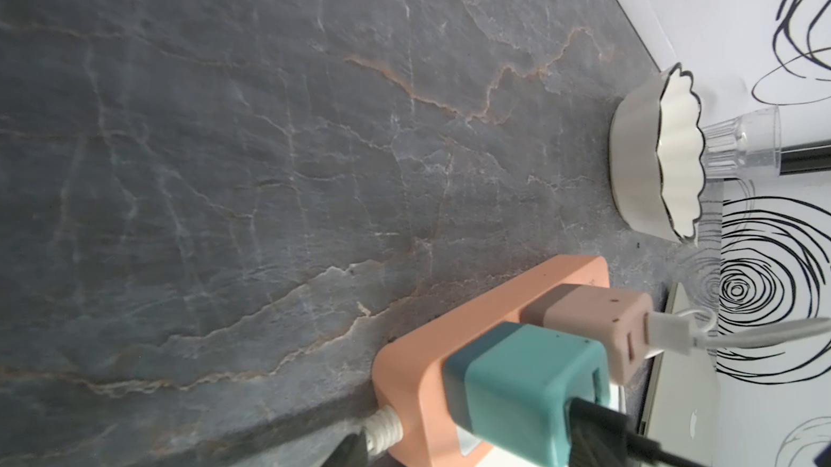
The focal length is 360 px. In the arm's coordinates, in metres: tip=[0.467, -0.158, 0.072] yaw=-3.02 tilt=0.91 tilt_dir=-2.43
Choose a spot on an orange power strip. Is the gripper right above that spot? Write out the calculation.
Orange power strip: pixel (418, 359)
Spot straight below the gripper: (349, 384)
Gap right in the image ~ 0.014 m
Gap up in the image ~ 0.011 m
Image right, in the arm's axes = (cos(yaw), sin(yaw)) = (cos(-3.02), sin(-3.02)) = (-0.993, -0.121)
Image up, in the arm's axes = (-sin(yaw), cos(yaw)) = (0.121, -0.993)
Move = gap right * image right + gap up * image up = 0.014 * (-0.993, -0.121) + 0.011 * (0.121, -0.993) = (-0.013, -0.013) m
Target = tip + move = (0.467, -0.158) + (-0.013, -0.013) = (0.454, -0.171) m
Length of the move = sqrt((-0.013)**2 + (-0.013)**2) = 0.018 m
Lined up (within 0.02 m)? 0.018 < 0.02, so yes
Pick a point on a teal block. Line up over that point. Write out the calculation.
Teal block: pixel (518, 398)
Spot straight below the gripper: (349, 384)
Gap right in the image ~ 0.018 m
Gap up in the image ~ 0.009 m, after correcting for the viewing angle (in raw pixels, the point is below the landing spot)
Image right, in the arm's axes = (cos(yaw), sin(yaw)) = (cos(-3.02), sin(-3.02)) = (-0.993, -0.121)
Image up, in the arm's axes = (-sin(yaw), cos(yaw)) = (0.121, -0.993)
Move = gap right * image right + gap up * image up = 0.018 * (-0.993, -0.121) + 0.009 * (0.121, -0.993) = (-0.017, -0.011) m
Target = tip + move = (0.467, -0.158) + (-0.017, -0.011) = (0.450, -0.169) m
Length of the move = sqrt((-0.017)**2 + (-0.011)**2) = 0.02025 m
Lined up to begin with (within 0.02 m)? 0.02025 >= 0.02, so no
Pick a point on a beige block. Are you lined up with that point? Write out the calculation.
Beige block: pixel (584, 319)
Spot straight below the gripper: (349, 384)
Gap right in the image ~ 0.068 m
Gap up in the image ~ 0.022 m
Image right, in the arm's axes = (cos(yaw), sin(yaw)) = (cos(-3.02), sin(-3.02)) = (-0.993, -0.121)
Image up, in the arm's axes = (-sin(yaw), cos(yaw)) = (0.121, -0.993)
Move = gap right * image right + gap up * image up = 0.068 * (-0.993, -0.121) + 0.022 * (0.121, -0.993) = (-0.065, -0.030) m
Target = tip + move = (0.467, -0.158) + (-0.065, -0.030) = (0.402, -0.188) m
Length of the move = sqrt((-0.065)**2 + (-0.030)**2) = 0.072 m
Lined up (within 0.02 m)? 0.072 >= 0.02, so no
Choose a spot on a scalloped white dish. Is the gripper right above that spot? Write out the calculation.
Scalloped white dish: pixel (656, 160)
Spot straight below the gripper: (349, 384)
Gap right in the image ~ 0.218 m
Gap up in the image ~ 0.107 m
Image right, in the arm's axes = (cos(yaw), sin(yaw)) = (cos(-3.02), sin(-3.02)) = (-0.993, -0.121)
Image up, in the arm's axes = (-sin(yaw), cos(yaw)) = (0.121, -0.993)
Move = gap right * image right + gap up * image up = 0.218 * (-0.993, -0.121) + 0.107 * (0.121, -0.993) = (-0.204, -0.133) m
Target = tip + move = (0.467, -0.158) + (-0.204, -0.133) = (0.263, -0.291) m
Length of the move = sqrt((-0.204)**2 + (-0.133)**2) = 0.244 m
Lined up (within 0.02 m)? 0.244 >= 0.02, so no
